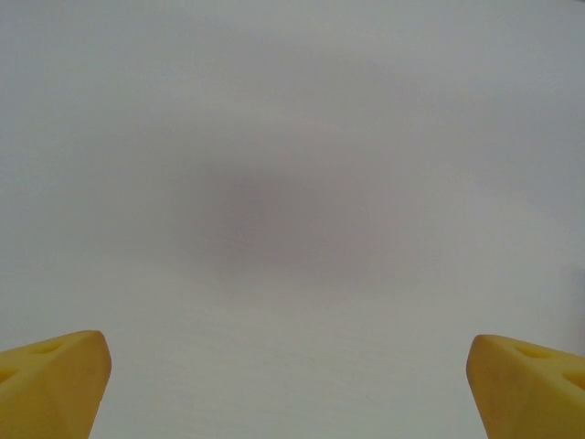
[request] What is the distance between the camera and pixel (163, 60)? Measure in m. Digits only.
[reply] 0.269
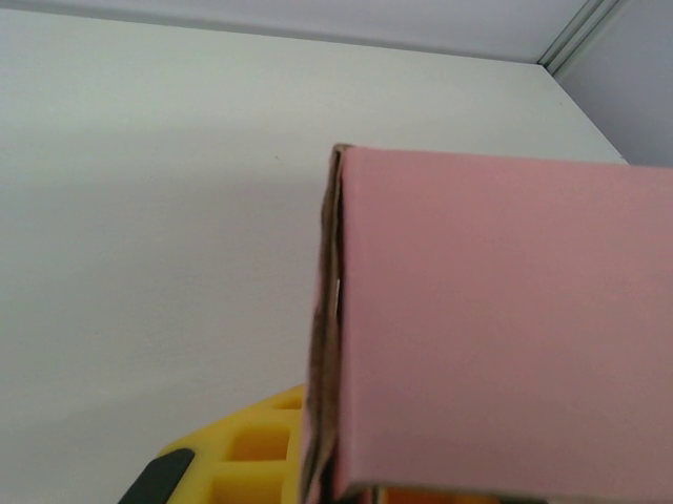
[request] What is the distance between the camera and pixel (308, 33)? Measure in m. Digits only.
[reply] 0.485
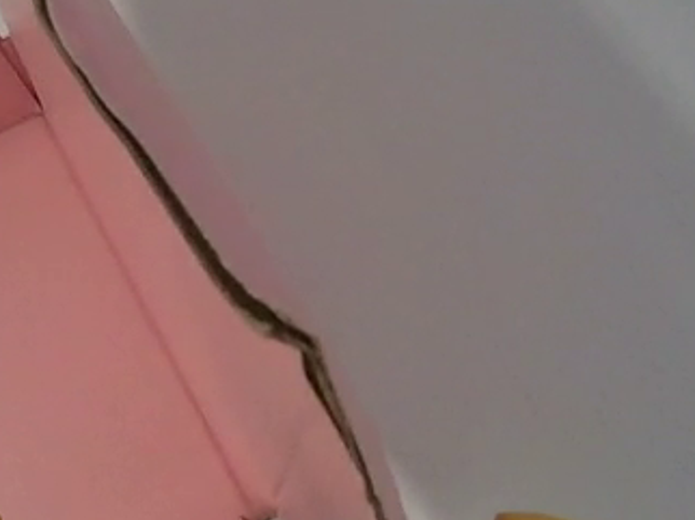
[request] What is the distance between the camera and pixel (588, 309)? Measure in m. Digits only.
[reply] 0.235
